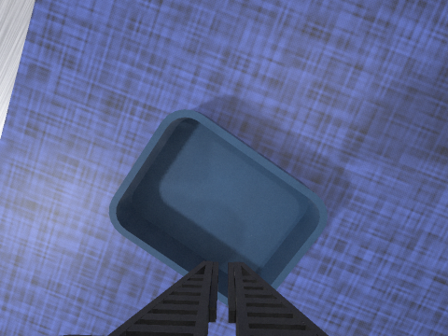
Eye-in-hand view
From the lens, the tray located at (215,202) is about 210 mm away.
From where the picture was taken, the spot at (92,180) is about 214 mm away.
The real-world distance between the spot at (145,115) and the tray located at (215,202) is approximately 78 mm.
The z-distance from the camera to the spot at (290,144) is 205 mm.
